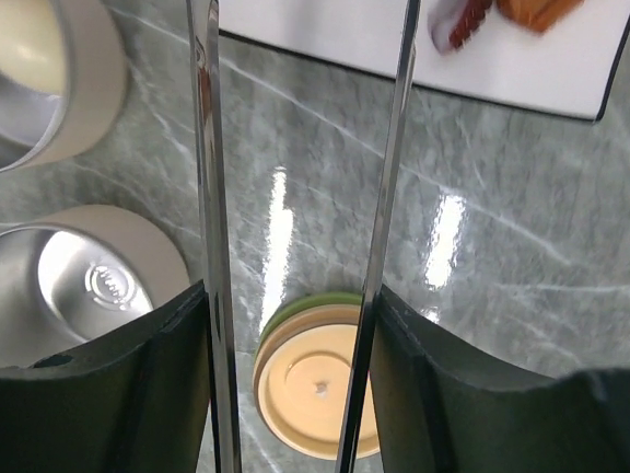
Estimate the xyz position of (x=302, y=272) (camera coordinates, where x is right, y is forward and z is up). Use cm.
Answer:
(-0.8, 28.5, -2.4)

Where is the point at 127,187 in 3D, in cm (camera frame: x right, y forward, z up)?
(-12.1, 27.5, 3.1)

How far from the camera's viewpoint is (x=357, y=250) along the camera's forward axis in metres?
0.28

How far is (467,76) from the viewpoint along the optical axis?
0.23 m

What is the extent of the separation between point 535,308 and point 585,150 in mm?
104

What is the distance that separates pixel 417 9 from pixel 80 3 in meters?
0.17

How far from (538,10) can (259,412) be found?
28.1 centimetres

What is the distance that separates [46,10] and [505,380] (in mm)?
256

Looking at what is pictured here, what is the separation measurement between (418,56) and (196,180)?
5.92 inches

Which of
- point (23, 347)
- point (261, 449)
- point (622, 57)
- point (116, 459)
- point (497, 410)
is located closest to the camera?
point (497, 410)

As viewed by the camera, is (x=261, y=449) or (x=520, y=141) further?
(x=261, y=449)

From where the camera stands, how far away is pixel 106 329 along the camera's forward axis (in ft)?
0.98

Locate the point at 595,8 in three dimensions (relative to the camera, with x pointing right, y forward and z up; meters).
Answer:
(0.143, 0.217, 0.116)

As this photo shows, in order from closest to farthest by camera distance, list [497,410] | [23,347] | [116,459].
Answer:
1. [497,410]
2. [116,459]
3. [23,347]

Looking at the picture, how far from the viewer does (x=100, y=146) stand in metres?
0.27

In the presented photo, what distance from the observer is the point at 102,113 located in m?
0.23

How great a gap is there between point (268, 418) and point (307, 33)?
236 mm

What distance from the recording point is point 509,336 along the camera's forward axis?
0.29 m

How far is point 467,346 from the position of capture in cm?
8.9

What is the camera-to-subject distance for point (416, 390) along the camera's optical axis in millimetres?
76

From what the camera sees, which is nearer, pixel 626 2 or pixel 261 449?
pixel 626 2

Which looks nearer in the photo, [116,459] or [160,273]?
[116,459]

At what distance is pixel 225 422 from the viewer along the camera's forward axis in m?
0.13
